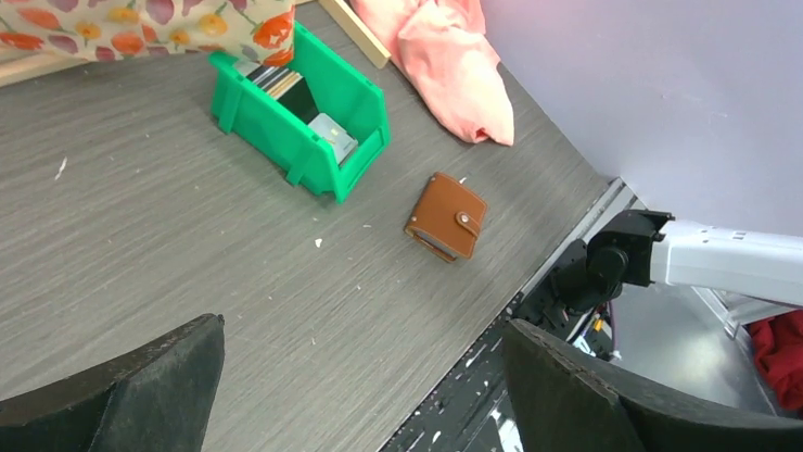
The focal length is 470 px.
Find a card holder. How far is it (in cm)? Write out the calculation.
Location: (447, 216)
Endpoints: (417, 203), (479, 234)
Apparent size = sqrt((479 - 417)^2 + (234 - 203)^2) = 69 px
True size: about 8.3 cm
Distance = focal length * true size / apparent size = 470 * 8.3 / 69 = 56.5 cm
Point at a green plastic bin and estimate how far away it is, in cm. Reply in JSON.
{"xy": [252, 116], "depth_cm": 46.5}
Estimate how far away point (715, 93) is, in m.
0.65
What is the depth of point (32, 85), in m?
0.42
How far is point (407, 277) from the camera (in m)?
0.52
